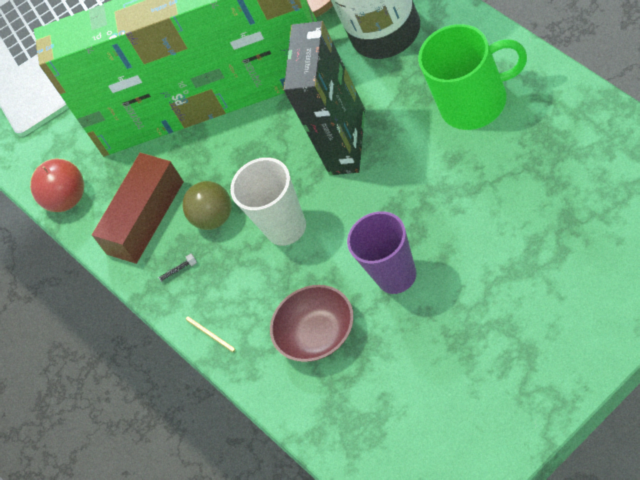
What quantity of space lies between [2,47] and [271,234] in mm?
529

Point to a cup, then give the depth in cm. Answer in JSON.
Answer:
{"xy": [383, 251], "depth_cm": 208.0}

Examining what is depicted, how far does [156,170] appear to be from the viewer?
220.9 cm

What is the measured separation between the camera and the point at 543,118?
7.010ft

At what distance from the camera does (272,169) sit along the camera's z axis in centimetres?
211.6

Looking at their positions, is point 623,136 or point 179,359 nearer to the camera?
point 623,136

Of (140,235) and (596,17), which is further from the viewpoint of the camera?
(596,17)

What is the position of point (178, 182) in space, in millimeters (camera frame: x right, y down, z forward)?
(-167, -68, 2236)

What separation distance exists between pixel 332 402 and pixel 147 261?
0.314 meters

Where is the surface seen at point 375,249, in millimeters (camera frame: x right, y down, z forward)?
(61, 10, 2072)

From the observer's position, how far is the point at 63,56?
2.147m

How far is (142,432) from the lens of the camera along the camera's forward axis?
2.926 metres

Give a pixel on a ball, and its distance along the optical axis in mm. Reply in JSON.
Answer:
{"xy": [207, 205], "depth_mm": 2151}

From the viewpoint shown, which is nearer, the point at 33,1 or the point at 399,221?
the point at 399,221

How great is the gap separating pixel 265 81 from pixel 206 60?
0.086 m

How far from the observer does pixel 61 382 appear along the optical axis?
9.915ft

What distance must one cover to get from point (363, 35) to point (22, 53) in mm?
476

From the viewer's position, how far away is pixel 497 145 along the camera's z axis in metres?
2.136

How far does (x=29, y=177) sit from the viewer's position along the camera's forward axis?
7.621 feet
